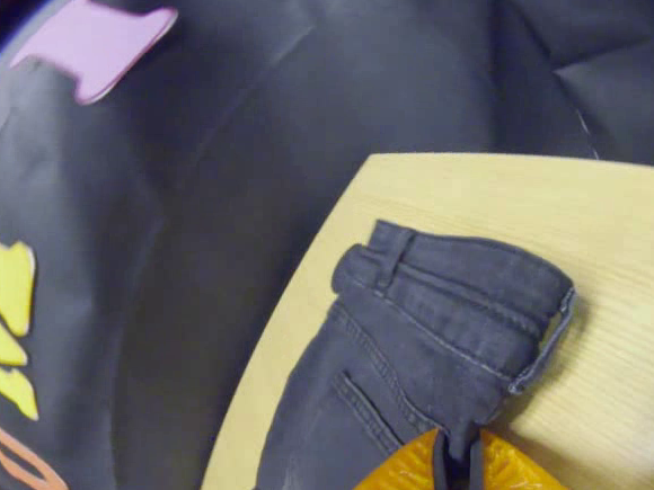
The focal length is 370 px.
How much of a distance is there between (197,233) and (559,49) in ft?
2.473

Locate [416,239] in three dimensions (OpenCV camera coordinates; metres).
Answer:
(0.052, -0.004, 0.209)

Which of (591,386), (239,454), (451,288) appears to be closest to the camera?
(591,386)

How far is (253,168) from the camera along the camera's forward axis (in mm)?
529

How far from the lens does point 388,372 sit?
0.177 m

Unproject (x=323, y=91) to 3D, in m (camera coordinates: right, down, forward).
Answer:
(-0.025, -0.269, 0.528)

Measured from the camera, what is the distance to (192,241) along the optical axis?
515 millimetres

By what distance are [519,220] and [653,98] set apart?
2.148ft

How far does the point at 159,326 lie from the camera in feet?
1.685

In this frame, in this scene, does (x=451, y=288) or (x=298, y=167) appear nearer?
(x=451, y=288)

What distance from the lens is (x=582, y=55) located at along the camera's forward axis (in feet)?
1.660

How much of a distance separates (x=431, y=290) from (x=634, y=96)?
0.721 m

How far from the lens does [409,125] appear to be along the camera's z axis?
0.562 metres

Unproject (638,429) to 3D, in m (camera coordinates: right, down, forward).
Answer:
(0.104, 0.075, 0.076)

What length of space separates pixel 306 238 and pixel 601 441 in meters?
0.522

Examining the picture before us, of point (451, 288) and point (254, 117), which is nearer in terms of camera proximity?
point (451, 288)

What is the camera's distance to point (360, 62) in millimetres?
518

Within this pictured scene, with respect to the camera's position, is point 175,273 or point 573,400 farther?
point 175,273

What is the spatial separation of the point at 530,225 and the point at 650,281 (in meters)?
0.085

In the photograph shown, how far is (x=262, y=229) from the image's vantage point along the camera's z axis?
55.3cm

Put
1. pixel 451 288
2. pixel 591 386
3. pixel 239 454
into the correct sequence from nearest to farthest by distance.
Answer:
1. pixel 591 386
2. pixel 451 288
3. pixel 239 454

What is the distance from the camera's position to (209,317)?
54.5 cm

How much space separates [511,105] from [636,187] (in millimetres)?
545
